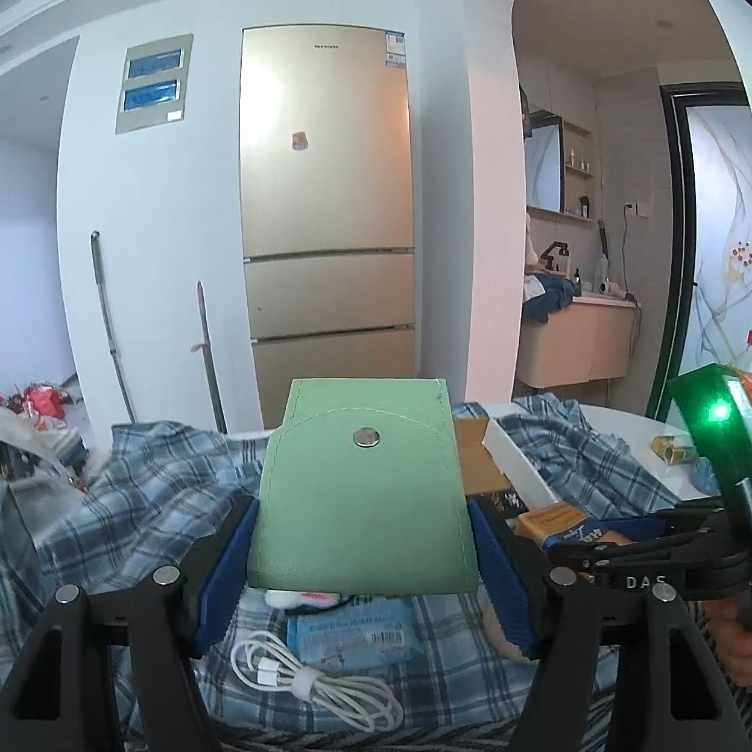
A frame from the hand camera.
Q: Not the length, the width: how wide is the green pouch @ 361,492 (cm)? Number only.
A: 6.7
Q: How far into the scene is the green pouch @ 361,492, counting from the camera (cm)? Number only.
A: 11.5
